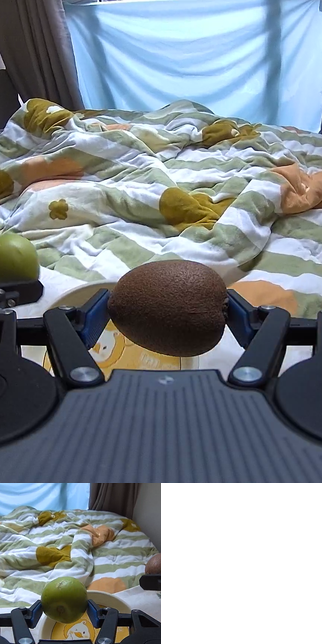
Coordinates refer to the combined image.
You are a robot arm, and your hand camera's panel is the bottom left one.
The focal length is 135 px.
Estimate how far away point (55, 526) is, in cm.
86.5
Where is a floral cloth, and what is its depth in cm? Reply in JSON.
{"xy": [160, 608], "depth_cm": 27.0}
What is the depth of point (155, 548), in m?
0.710
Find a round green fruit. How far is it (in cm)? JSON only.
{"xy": [64, 599], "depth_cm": 11.4}
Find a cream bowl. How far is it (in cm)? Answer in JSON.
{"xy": [112, 597], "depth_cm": 26.3}
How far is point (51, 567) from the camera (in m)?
0.598
